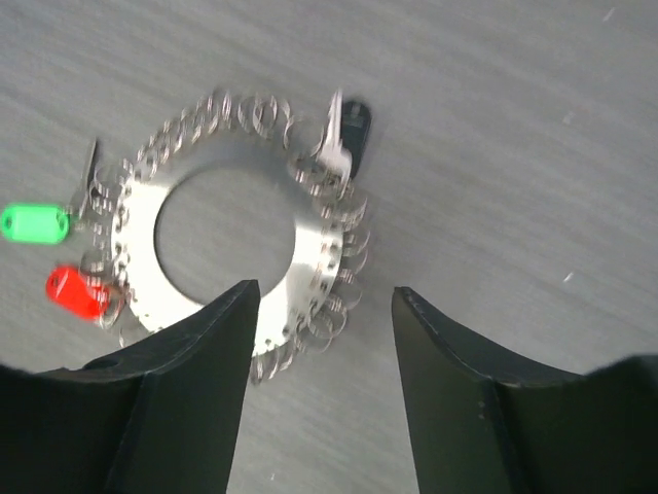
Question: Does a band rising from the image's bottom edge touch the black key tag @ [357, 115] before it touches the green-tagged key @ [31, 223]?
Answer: no

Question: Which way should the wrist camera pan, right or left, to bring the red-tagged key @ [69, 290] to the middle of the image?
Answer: left

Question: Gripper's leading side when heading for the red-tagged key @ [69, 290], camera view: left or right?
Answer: left

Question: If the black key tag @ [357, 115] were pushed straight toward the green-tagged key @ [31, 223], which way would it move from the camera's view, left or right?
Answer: left

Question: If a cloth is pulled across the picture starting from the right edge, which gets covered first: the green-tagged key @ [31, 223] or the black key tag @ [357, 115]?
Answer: the black key tag

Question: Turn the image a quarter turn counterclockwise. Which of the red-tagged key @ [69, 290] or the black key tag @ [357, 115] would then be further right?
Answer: the red-tagged key

